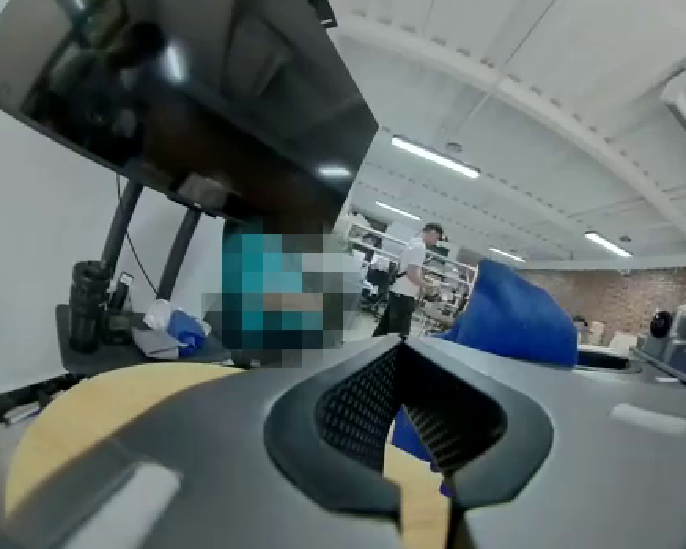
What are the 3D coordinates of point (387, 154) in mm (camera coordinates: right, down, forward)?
(727, -2069, 3713)

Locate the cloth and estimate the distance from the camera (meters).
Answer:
[521,318], 0.101 meters

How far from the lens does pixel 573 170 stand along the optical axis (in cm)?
179.3

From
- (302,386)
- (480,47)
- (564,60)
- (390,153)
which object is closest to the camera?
(302,386)

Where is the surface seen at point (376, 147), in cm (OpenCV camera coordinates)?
(51.1, -214.2, 359.6)

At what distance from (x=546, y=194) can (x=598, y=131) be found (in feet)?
5.05

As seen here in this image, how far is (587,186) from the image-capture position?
1.87 metres

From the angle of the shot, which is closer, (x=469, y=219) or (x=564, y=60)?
(x=564, y=60)

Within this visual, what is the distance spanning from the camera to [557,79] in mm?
970

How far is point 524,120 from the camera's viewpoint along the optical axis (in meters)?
1.59

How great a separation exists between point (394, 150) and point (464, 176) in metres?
1.27

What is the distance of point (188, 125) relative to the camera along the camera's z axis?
0.47 m

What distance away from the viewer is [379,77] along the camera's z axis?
6.640 ft

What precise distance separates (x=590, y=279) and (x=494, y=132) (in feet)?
12.15

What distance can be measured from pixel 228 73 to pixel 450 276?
183.07 inches

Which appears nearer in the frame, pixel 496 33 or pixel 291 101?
pixel 291 101

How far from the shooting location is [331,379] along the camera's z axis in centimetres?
7.8

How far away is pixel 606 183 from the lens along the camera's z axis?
161.2cm
